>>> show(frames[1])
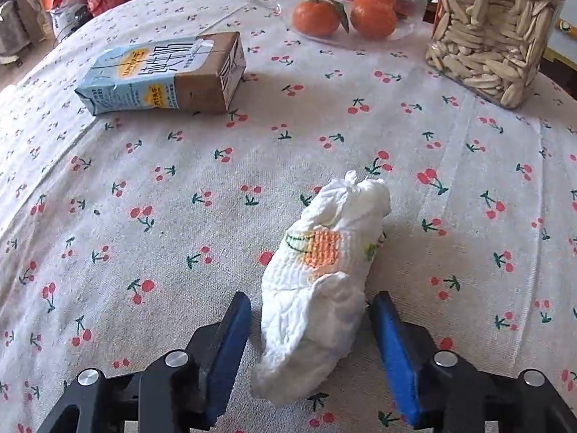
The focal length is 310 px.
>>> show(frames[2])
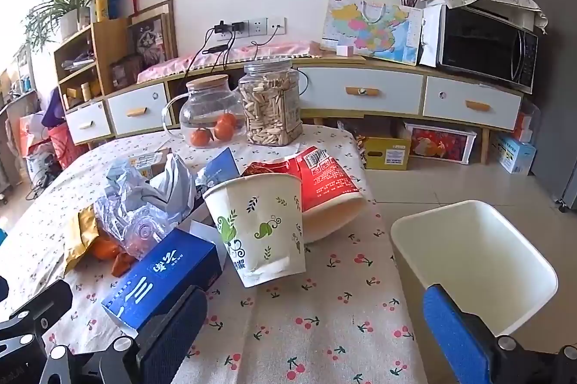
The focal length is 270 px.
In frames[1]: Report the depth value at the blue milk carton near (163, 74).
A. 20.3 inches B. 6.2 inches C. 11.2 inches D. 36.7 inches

B

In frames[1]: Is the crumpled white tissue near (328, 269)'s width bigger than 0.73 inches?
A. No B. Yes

B

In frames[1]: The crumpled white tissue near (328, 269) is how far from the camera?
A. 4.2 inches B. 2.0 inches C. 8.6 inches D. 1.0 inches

A

